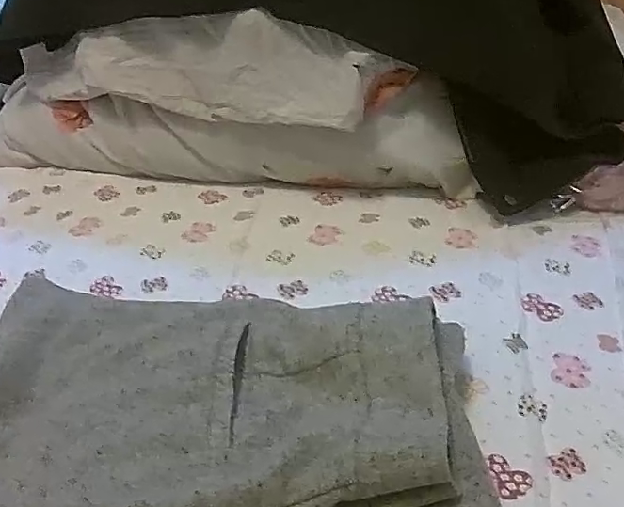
Input: Estimate how far from the lens the point at (119, 487) is. (Unit: inches) Leave out the unit.
Output: 11.7
Input: Now find how far the point at (280, 394) is from the point at (359, 457). (Unit: inches) Leave out the unit.
Output: 3.1
Input: Which sits closer to the camera, the point at (470, 95) or the point at (280, 394), in this frame?
Output: point at (280, 394)
Input: If you stretched a string from the point at (119, 487) straight to the point at (424, 325), how long would it be? (Unit: inches) Leave out the unit.
Output: 6.9
